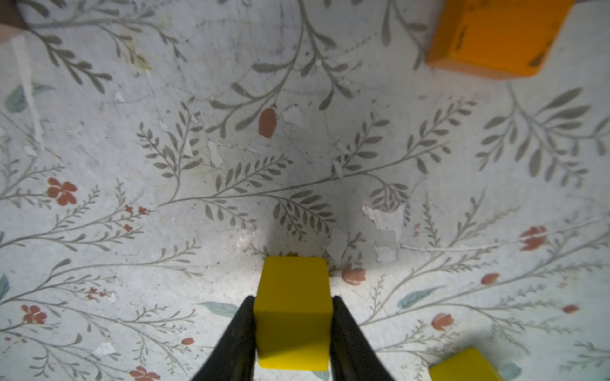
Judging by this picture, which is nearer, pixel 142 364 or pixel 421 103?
pixel 421 103

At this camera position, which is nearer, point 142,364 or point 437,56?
point 437,56

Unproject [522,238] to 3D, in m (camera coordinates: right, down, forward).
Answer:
(0.104, 0.022, 0.097)

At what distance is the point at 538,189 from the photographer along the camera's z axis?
8.9 centimetres

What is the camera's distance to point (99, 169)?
0.312 feet

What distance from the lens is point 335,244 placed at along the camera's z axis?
0.102 m

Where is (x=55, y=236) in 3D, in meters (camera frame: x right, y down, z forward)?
(-0.121, 0.024, 0.108)

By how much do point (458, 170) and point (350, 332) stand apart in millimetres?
73

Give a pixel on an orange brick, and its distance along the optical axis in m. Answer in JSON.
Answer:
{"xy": [494, 35], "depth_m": 0.061}

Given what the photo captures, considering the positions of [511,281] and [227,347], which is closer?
[227,347]

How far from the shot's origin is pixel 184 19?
0.247 feet

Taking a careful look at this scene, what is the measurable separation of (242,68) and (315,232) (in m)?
0.071

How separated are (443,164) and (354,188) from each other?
37 mm

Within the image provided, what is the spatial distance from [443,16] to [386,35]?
0.017m

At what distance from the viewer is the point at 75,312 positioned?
12.5cm

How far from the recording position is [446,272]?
0.342 ft

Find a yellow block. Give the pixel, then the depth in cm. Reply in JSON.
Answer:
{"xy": [293, 313], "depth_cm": 7.8}

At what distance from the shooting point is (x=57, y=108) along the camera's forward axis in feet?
0.287

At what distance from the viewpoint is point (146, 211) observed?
10.1 cm
